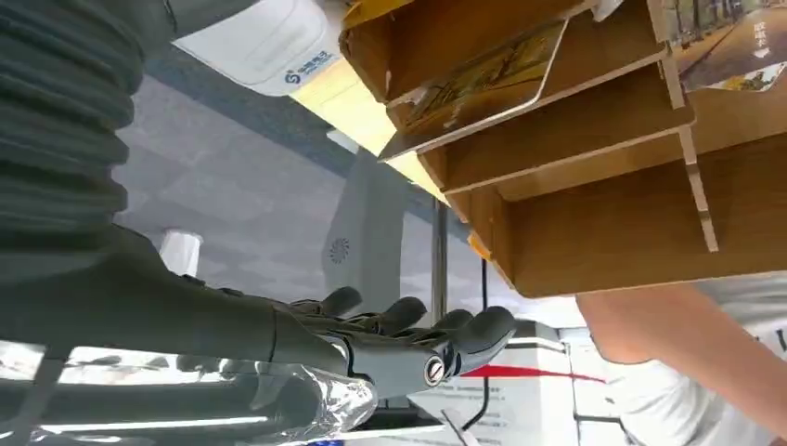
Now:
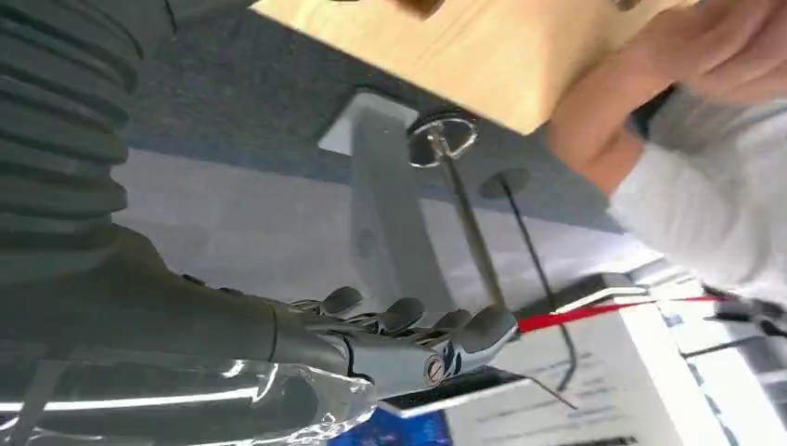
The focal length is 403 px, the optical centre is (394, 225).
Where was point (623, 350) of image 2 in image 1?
[528, 396]
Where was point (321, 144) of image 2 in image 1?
[329, 134]
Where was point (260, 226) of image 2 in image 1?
[239, 182]
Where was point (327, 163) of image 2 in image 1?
[328, 149]
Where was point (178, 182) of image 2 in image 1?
[173, 117]
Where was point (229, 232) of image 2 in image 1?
[206, 177]
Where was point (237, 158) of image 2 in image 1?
[241, 116]
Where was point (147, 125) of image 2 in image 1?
[162, 57]
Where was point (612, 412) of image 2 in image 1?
out of view
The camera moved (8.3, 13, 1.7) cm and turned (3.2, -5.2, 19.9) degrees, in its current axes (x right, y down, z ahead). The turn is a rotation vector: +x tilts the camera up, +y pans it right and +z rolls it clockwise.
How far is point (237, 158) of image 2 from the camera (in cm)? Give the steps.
In image 1: (241, 116)
Lens distortion: small
Without the rotation = (241, 116) rotated by (-3.2, 5.2, -19.9) degrees = (259, 192)
Disparity in y = 192 - 158 = 34 px
Pixels from centre = 192 - 225 = -33 px
Depth = (focal length * move down - pixels from centre * move ahead) / disparity = (403 * 13 - (-33) * 1.7) / 34 = (5239 - (-56.1)) / 34 = 5295.1 / 34 = 155.7 cm
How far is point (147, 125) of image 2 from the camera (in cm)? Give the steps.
In image 1: (162, 57)
Lens distortion: small
Without the rotation = (162, 57) rotated by (-3.2, 5.2, -19.9) degrees = (175, 166)
Disparity in y = 166 - 125 = 41 px
Pixels from centre = 166 - 225 = -59 px
Depth = (focal length * move down - pixels from centre * move ahead) / disparity = (403 * 13 - (-59) * 1.7) / 41 = (5239 - (-100.3)) / 41 = 5339.3 / 41 = 130.2 cm
